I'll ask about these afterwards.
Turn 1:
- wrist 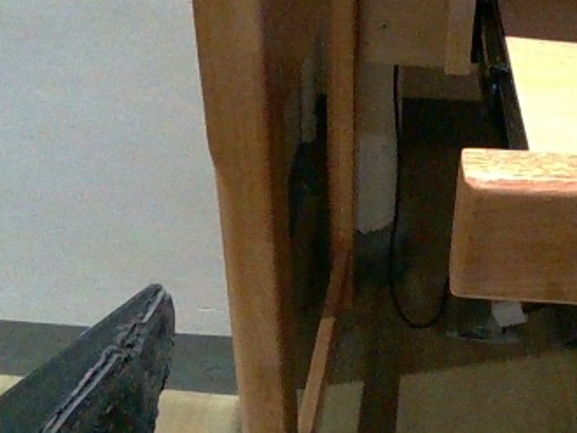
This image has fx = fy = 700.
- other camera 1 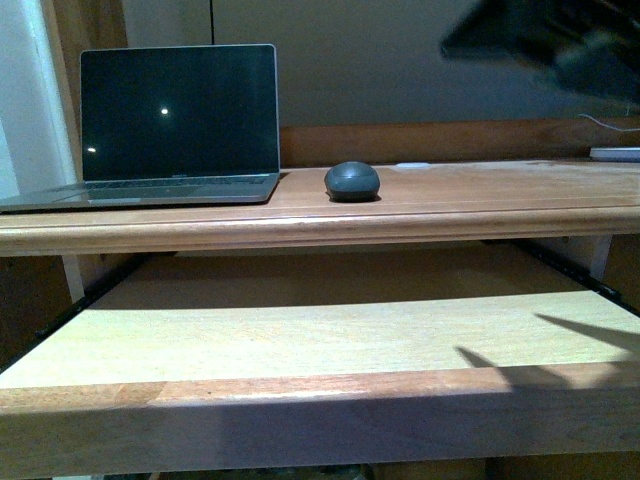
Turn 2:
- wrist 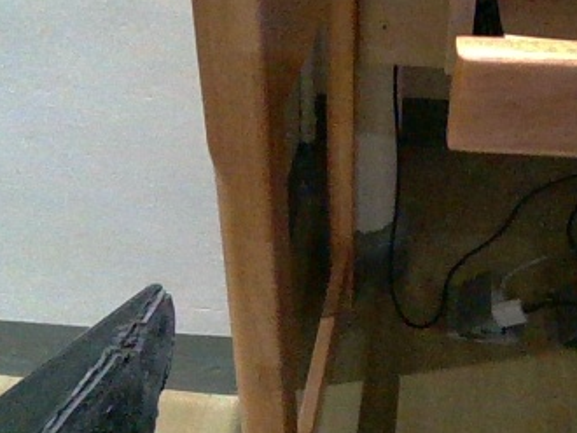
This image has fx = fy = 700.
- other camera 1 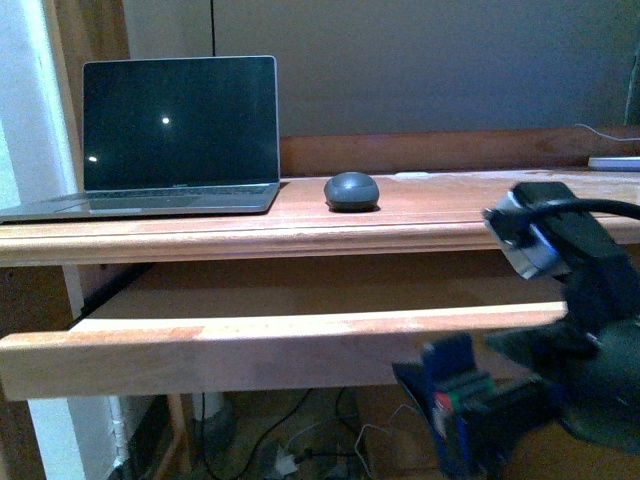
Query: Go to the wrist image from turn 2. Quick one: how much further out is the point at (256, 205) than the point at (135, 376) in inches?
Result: 12.9 in
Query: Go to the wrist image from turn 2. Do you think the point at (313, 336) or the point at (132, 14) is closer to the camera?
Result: the point at (132, 14)
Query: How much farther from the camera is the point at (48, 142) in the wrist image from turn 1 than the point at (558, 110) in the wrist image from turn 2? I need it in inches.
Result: 20.4 in
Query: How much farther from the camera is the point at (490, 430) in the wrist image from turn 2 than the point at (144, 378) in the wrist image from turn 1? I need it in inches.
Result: 35.4 in
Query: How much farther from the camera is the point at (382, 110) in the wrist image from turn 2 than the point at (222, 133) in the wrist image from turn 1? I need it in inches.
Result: 24.1 in
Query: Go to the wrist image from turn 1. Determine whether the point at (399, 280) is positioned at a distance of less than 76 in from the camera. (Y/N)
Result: Y
